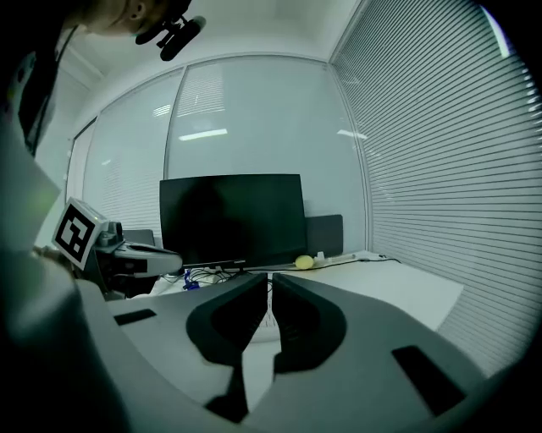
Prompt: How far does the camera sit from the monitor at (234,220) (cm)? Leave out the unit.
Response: 50

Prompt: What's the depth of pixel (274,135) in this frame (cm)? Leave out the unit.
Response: 71

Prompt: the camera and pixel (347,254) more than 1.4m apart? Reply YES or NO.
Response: NO

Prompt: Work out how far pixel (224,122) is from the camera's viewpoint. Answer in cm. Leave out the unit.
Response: 69

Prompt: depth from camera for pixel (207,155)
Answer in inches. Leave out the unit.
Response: 27

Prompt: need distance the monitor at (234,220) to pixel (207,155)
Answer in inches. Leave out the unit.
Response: 19

